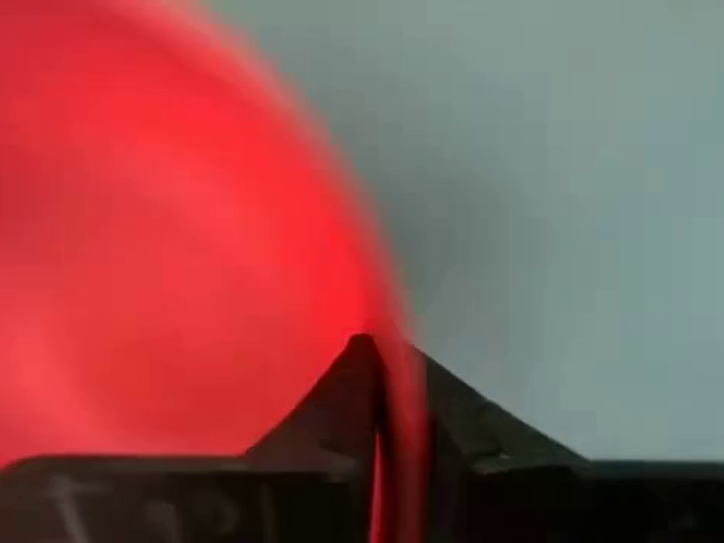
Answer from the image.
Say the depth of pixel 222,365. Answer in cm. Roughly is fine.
Pixel 222,365 sits about 12 centimetres away.

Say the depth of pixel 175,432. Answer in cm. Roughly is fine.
Pixel 175,432 sits about 13 centimetres away.

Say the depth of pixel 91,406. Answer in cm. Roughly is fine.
Pixel 91,406 sits about 13 centimetres away.

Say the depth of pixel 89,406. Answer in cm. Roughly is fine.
Pixel 89,406 sits about 13 centimetres away.

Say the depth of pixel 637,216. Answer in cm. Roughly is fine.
Pixel 637,216 sits about 12 centimetres away.

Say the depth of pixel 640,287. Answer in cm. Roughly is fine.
Pixel 640,287 sits about 13 centimetres away.

